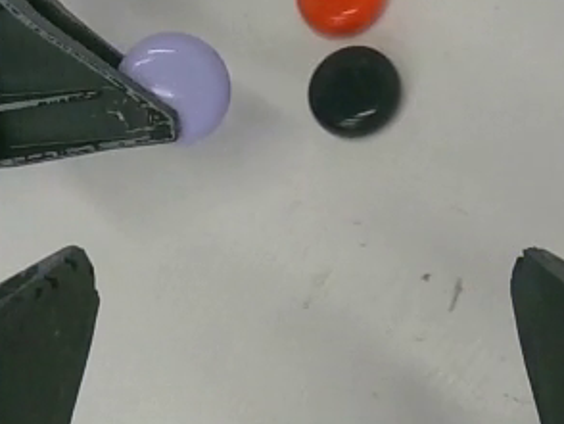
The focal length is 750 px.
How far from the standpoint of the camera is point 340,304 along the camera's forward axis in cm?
36.9

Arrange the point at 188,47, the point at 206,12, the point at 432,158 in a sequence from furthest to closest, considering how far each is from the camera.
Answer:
1. the point at 206,12
2. the point at 432,158
3. the point at 188,47

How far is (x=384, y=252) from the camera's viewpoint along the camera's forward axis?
0.368m

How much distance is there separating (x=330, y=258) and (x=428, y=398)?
0.082 meters

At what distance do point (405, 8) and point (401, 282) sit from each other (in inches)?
5.88

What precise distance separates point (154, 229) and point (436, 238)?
0.154 m

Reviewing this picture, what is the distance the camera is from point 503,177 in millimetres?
358

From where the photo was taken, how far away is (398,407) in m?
0.347

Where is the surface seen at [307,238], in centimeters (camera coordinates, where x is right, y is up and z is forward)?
(1.4, -1.3, 38.3)

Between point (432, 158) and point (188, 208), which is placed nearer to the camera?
point (432, 158)

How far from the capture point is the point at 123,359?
1.311 ft

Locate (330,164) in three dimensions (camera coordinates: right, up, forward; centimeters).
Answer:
(2.6, 2.5, 38.9)

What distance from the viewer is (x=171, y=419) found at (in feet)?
1.255

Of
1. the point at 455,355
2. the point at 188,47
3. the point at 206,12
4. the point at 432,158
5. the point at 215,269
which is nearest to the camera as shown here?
the point at 188,47

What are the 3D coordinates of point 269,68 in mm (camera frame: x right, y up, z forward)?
(-7, 81, 416)

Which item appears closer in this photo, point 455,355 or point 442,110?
point 455,355

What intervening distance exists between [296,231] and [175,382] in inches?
3.88

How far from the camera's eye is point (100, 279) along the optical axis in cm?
41.7

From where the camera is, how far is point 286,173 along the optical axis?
15.60 inches

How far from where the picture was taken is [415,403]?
13.58 inches

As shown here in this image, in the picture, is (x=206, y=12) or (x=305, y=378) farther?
(x=206, y=12)

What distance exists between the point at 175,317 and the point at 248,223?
6.2cm
